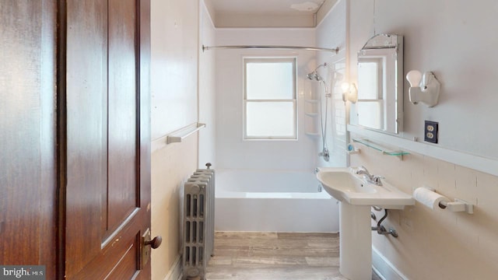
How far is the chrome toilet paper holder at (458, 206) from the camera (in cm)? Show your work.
Edge pixels: (438, 203), (474, 208)
True size ≈ 17.1 cm
Size in pixels = √((474 - 438)² + (208 - 203)²) = 36 px
Focal length ≈ 280 px
Distance = focal length × true size / size in pixels = 280 × 17.1 / 36 = 133.0 cm
